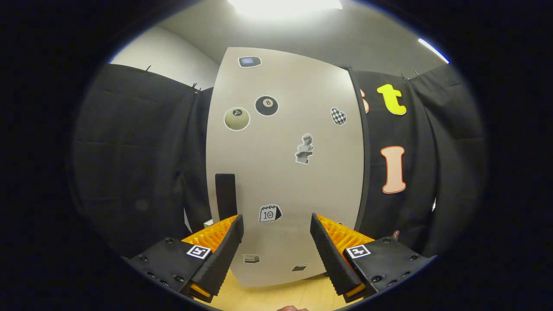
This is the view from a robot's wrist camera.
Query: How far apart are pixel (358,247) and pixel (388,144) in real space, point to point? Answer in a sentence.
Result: The distance is about 812 mm.
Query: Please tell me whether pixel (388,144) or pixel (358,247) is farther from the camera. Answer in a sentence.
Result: Pixel (388,144) is more distant.
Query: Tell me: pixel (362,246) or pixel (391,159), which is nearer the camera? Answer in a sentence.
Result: That's pixel (362,246).
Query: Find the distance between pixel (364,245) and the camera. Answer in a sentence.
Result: Pixel (364,245) sits about 65 mm away.
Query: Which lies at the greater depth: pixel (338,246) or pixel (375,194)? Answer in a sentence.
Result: That would be pixel (375,194).
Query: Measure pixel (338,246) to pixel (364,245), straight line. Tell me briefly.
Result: Estimated: 21 mm.
